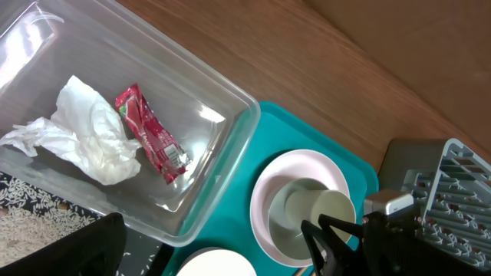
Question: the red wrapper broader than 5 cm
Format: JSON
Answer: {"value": false}

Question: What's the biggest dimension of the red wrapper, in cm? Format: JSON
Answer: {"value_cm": 12.9}

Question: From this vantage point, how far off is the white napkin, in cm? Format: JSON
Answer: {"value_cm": 28.7}

